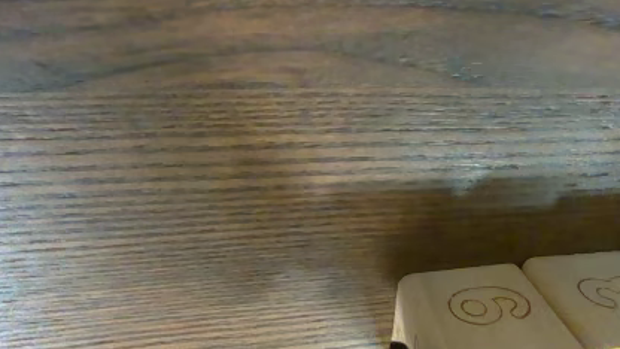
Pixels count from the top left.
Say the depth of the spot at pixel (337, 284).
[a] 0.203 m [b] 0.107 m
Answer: [b] 0.107 m
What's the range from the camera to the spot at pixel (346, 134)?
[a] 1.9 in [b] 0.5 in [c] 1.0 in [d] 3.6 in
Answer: [d] 3.6 in
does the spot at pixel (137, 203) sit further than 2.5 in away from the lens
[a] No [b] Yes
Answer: [b] Yes
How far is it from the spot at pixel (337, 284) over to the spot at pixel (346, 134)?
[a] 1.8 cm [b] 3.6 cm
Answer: [b] 3.6 cm
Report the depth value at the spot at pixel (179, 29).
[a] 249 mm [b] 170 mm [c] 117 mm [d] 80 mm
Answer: [d] 80 mm
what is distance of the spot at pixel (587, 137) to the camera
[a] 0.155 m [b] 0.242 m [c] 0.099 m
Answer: [c] 0.099 m
